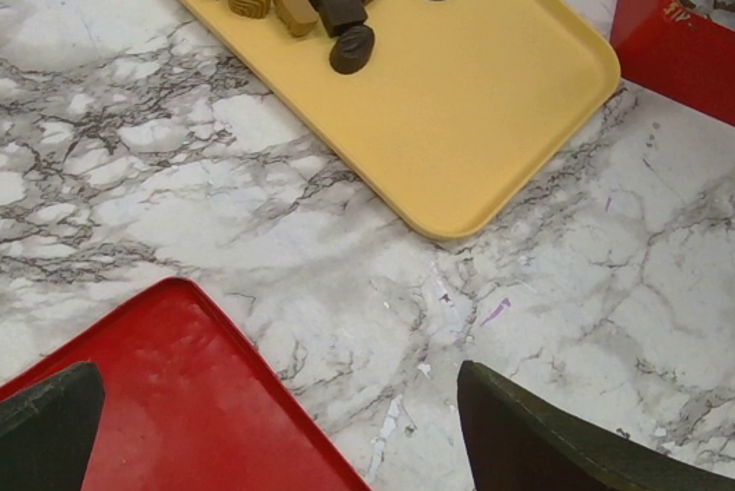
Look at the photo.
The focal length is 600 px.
How big is the gap between the gripper tips and the yellow tray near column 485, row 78?
1: 16.0 centimetres
2: 34.5 centimetres
3: 74.3 centimetres
4: 7.4 centimetres
Answer: 2: 34.5 centimetres
How far away along the pointing direction is the chocolate near column 351, row 50 from the gripper fingertips?
1: 28.9 centimetres
2: 13.7 centimetres
Answer: 1: 28.9 centimetres
How far ahead, along the approach direction, is the red box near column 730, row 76 from the gripper fingers?
1: 30.0 centimetres
2: 53.3 centimetres
Answer: 1: 30.0 centimetres
Sideways, where's the red box compared to the fingertips?
1: left by 30.5 centimetres
2: right by 30.5 centimetres
Answer: 2: right by 30.5 centimetres
Relative to my fingertips, how far to the side is the chocolate near column 351, row 50?
1: left by 3.8 centimetres
2: right by 3.8 centimetres
Answer: 2: right by 3.8 centimetres
